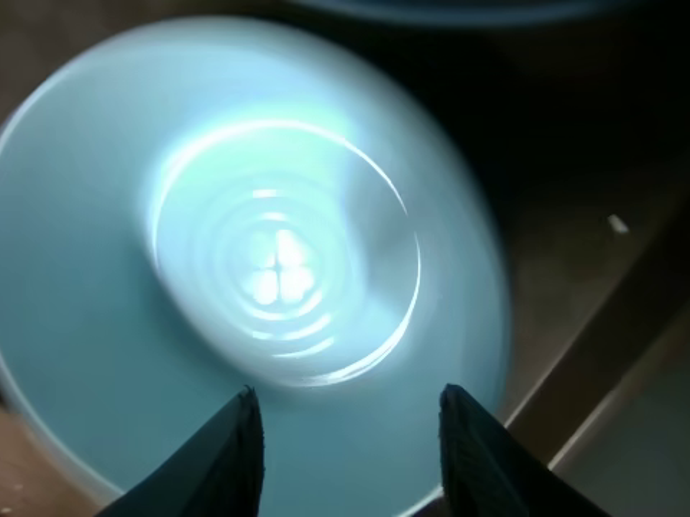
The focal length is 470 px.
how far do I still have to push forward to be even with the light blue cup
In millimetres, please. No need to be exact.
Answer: About 53 mm along the axis.
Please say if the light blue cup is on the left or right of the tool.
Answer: Left, that's it.
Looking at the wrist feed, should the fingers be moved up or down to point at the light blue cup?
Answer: Camera frame says up.
